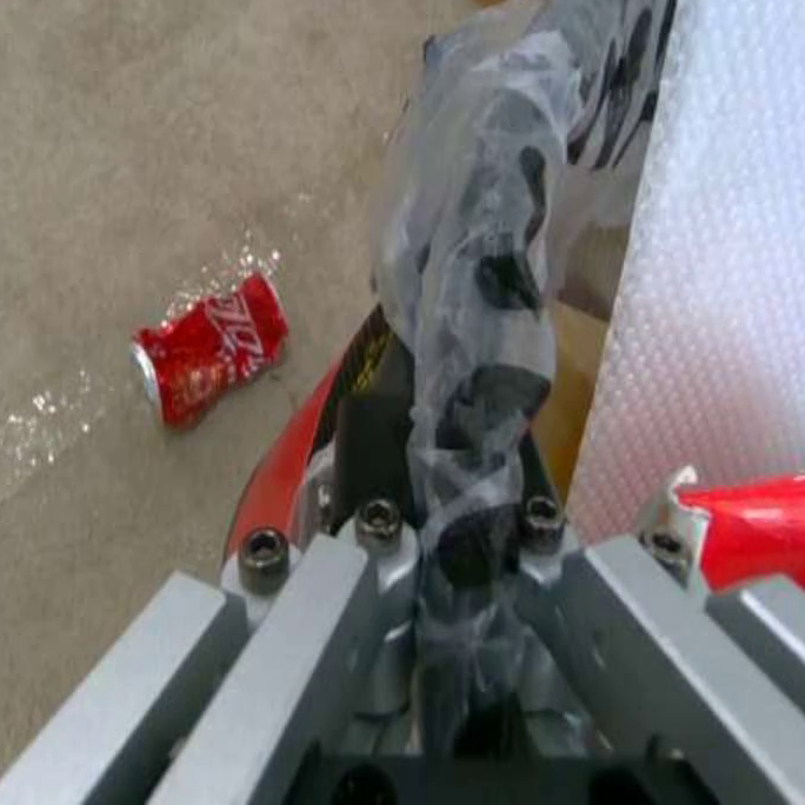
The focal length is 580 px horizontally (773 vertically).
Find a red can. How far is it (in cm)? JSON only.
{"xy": [207, 347], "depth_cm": 47.1}
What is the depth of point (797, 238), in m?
0.129
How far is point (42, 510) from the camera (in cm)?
42.3
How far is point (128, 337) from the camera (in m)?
0.490
